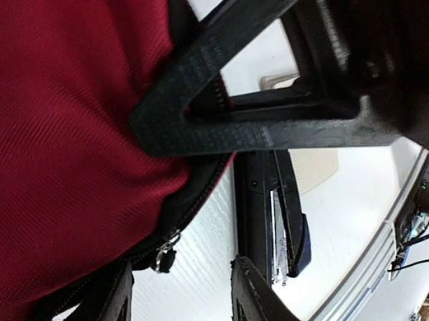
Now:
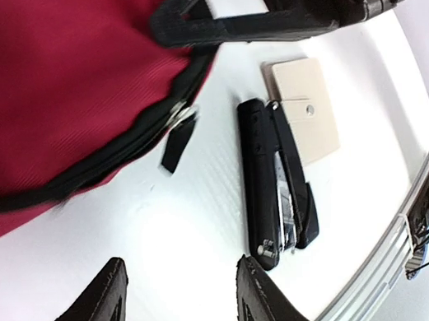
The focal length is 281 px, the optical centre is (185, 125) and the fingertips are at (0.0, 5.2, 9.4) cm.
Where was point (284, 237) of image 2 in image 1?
[276, 269]
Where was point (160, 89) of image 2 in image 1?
[145, 223]
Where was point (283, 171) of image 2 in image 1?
[280, 207]
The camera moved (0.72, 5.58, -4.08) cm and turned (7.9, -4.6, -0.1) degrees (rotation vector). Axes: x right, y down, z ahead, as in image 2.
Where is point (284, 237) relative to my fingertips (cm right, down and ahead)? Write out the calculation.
In image 1: (276, 269)
Lens distortion: too large to triangulate
Depth ~ 23.3 cm
Right of the camera ~ 9.1 cm
Down from the camera ~ 10.3 cm
From the fingertips = (right, down, depth) - fingertips = (9.1, 10.3, 23.3) - (0.0, 5.2, 9.4) = (9.1, 5.1, 13.9) cm
Is that point where the fingertips would close? no
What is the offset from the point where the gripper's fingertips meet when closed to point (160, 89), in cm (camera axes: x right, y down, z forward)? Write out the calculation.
In image 1: (145, 223)
Lens distortion: small
Without the rotation = (145, 223) rotated by (-7.9, 4.6, 0.1) degrees = (166, 268)
Disparity in y = 268 - 89 = 179 px
Pixels from centre = 268 - 125 = 143 px
Depth = (focal length * move down - pixels from centre * move ahead) / disparity = (281 * 5.58 - 143 * (-4.08)) / 179 = (1567.98 - (-583.44)) / 179 = 2151.42 / 179 = 12.0 cm
Right of the camera = (x - centre x) * depth / focal length = (160 - 185) * 12.0 / 281 = -1.1 cm
Down from the camera = (y - centre y) * depth / focal length = (89 - 125) * 12.0 / 281 = -1.5 cm
From the fingertips = (right, down, depth) - fingertips = (-1.1, -1.5, 12.0) - (0.0, 5.2, 9.4) = (-1.1, -6.7, 2.6) cm
Is that point where the fingertips would close? no
